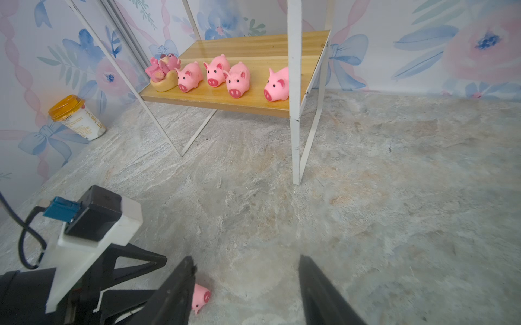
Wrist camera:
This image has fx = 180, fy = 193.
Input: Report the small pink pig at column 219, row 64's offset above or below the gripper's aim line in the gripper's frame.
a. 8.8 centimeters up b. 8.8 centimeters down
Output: a.
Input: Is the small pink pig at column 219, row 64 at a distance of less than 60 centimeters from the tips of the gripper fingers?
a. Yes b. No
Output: a.
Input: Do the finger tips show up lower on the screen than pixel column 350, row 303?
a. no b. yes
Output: a.
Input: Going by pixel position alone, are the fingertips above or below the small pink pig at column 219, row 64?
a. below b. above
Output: a.
